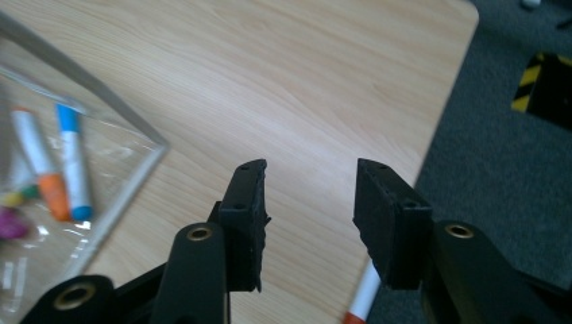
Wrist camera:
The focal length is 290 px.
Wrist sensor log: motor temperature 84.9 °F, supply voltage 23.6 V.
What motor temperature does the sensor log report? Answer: The sensor log reports a motor temperature of 84.9 °F.
Determine whether the spot at [487, 120] is located at a distance greater than 700 millimeters from the camera. Answer: Yes.
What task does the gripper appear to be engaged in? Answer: The gripper appears to be handling markers at a table, possibly picking one up or putting one away.
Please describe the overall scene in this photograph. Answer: A black two-fingered gripper is open above a light wood-grain tabletop. A clear bag or container with a grey edge, holding markers and other colourful items, lies to the left, and another white item with an orange-red end is partly hidden by the right finger. Dark carpet is visible beyond the table's edge, with a black and yellow striped item on the right.
Say the depth of the spot at [224, 41]. Use millimetres. Answer: 346 millimeters.
how far is it the spot at [498, 150] to the marker at [362, 297]
Use millimetres. Answer: 1056 millimeters.
